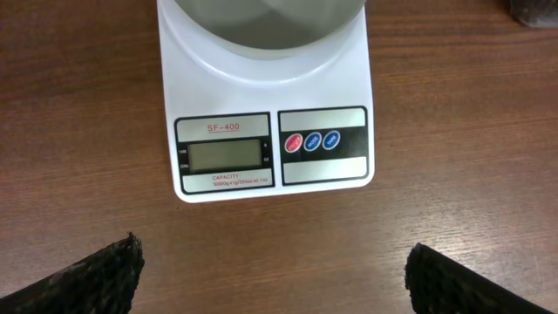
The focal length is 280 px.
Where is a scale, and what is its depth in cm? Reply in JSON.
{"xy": [270, 118], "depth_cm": 20.8}
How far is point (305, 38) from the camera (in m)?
0.19
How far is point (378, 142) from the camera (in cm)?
23.9
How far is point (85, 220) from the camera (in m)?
0.21
